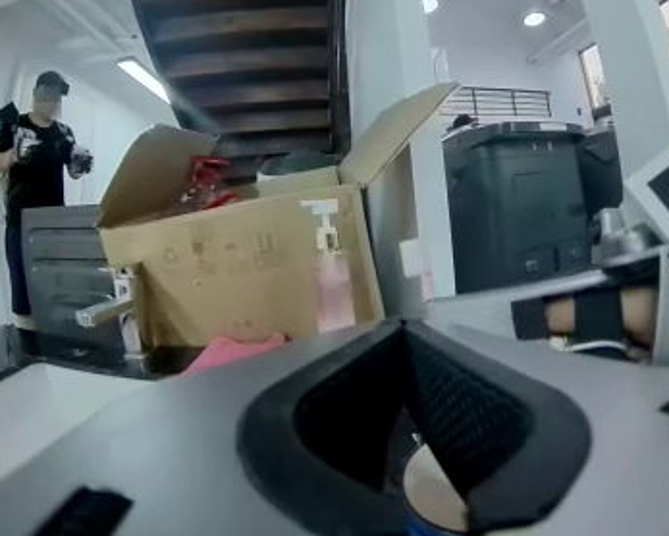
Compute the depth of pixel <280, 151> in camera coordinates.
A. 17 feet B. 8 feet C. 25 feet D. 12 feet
B.
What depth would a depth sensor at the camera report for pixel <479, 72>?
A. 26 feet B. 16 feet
B.
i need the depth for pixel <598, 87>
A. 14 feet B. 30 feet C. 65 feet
A.
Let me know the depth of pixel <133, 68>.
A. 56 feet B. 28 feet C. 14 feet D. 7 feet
D.
